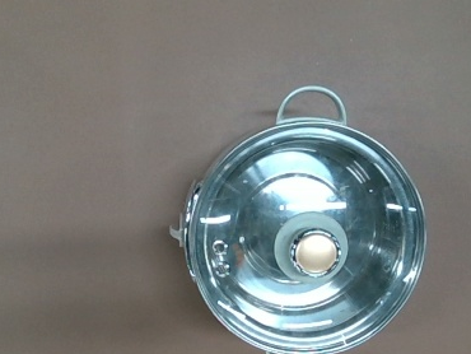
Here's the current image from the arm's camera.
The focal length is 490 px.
Q: How wide must the gripper open to fit around the pot @ column 298, row 233? Roughly is fine. Don't use digits.
A: two hundred forty-nine millimetres
